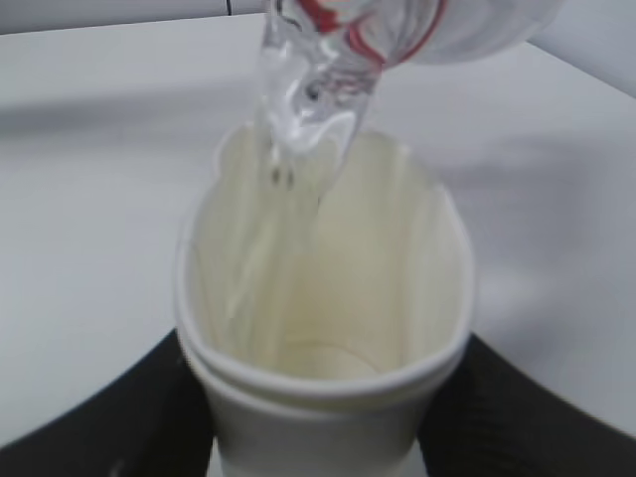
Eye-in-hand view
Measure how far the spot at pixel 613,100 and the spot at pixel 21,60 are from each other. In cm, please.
About 59.1 cm.
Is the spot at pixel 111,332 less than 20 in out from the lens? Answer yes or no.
Yes.
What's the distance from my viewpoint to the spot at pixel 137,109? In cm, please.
About 42.3 cm.
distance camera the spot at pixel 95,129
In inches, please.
About 15.6 in.
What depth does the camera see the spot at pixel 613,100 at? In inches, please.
About 16.8 in.
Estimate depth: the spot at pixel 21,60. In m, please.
About 0.531 m.
